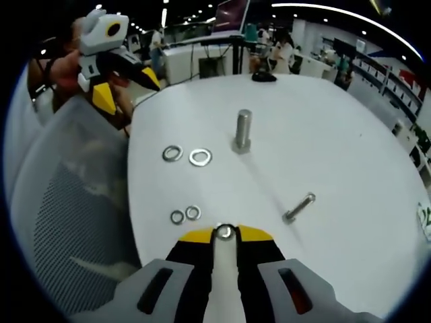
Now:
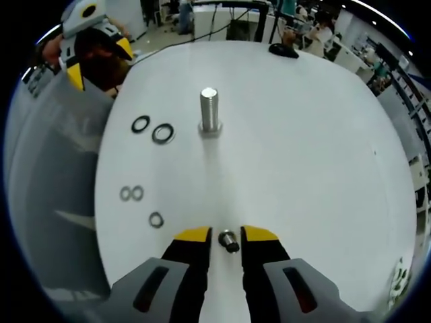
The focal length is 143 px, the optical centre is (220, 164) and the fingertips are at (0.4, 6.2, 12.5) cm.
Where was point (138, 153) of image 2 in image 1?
[179, 177]
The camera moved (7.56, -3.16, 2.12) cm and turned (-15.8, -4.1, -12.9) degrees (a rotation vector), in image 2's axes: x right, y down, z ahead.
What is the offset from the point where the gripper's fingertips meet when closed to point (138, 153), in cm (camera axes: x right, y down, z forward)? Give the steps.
Match in image 1: (179, 177)
Lens distortion: too large to triangulate
Depth by eye ≈ 17.8 cm
Right of the camera ≈ -11.6 cm
Down from the camera ≈ -1.7 cm
From the fingertips = (right, down, depth) - fingertips = (-11.6, -1.7, 17.8) - (0.4, 6.2, 12.5) = (-12.0, -7.9, 5.3) cm
Between the fingers? no
